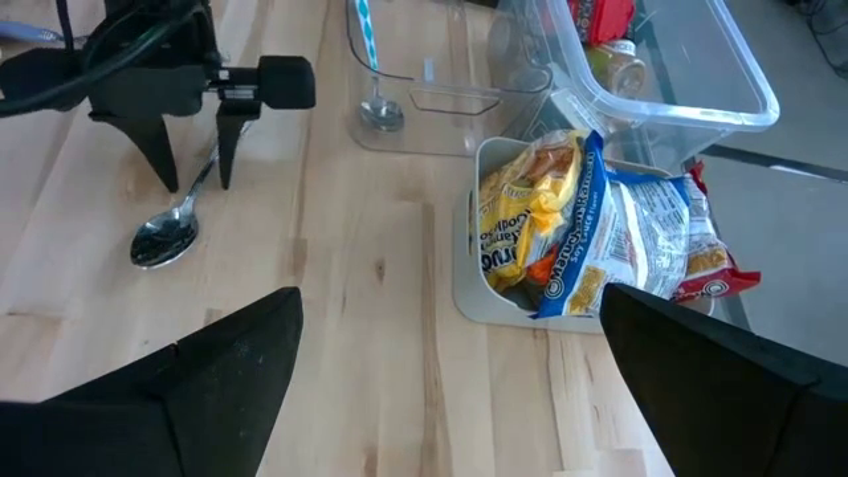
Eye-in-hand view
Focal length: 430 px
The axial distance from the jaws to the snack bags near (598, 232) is 17.8 centimeters.
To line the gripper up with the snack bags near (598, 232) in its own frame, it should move 10.9 centimeters right and 4.4 centimeters down.
